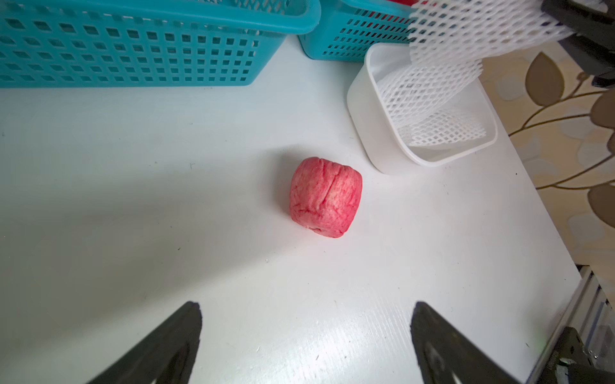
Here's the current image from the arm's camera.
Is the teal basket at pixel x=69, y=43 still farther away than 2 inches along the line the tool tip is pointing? yes
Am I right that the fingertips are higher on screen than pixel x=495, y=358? yes
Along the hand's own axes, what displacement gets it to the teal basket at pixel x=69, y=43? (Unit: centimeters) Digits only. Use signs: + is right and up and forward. (-15.0, 10.5, 9.8)
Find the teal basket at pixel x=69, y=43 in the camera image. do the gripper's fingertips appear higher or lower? lower
